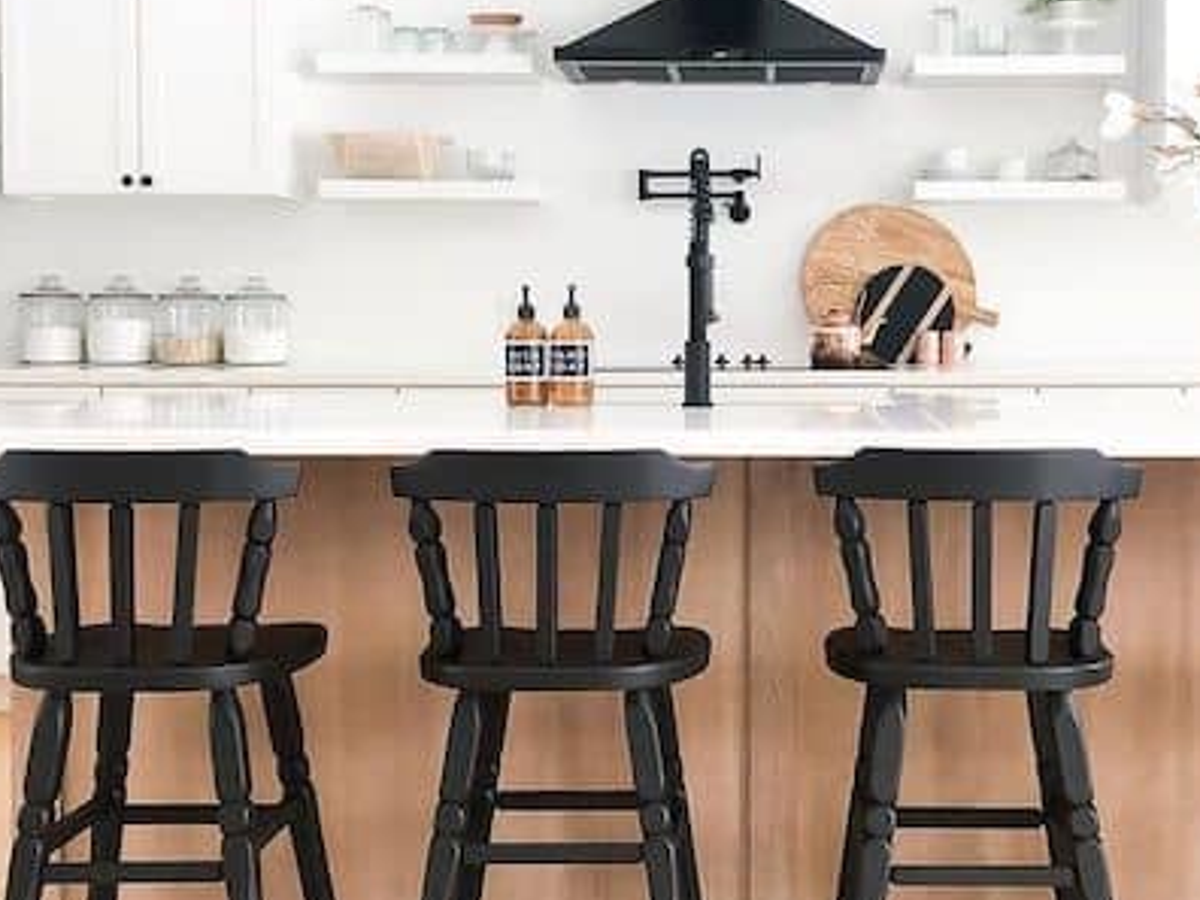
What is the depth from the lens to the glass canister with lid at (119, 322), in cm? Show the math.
Opposite edges: (119, 277), (119, 366)
Real size parallel to the image plane ≈ 25.6 cm
Size in pixels = 366 − 277 = 89 px
Focal length ≈ 2080 px
Depth = focal length × real size / size in pixels = 2080 × 25.6 / 89 = 598.3 cm
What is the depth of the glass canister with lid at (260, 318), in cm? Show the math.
Opposite edges: (256, 279), (256, 367)
Real size parallel to the image plane ≈ 25.8 cm
Size in pixels = 367 − 279 = 88 px
Depth = focal length × real size / size in pixels = 2080 × 25.8 / 88 = 609.8 cm
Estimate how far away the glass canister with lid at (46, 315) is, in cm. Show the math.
Opposite edges: (50, 276), (50, 366)
Real size parallel to the image plane ≈ 26.4 cm
Size in pixels = 366 − 276 = 90 px
Depth = focal length × real size / size in pixels = 2080 × 26.4 / 90 = 610.1 cm
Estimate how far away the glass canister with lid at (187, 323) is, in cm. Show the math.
Opposite edges: (187, 277), (187, 367)
Real size parallel to the image plane ≈ 26.2 cm
Size in pixels = 367 − 277 = 90 px
Depth = focal length × real size / size in pixels = 2080 × 26.2 / 90 = 605.5 cm
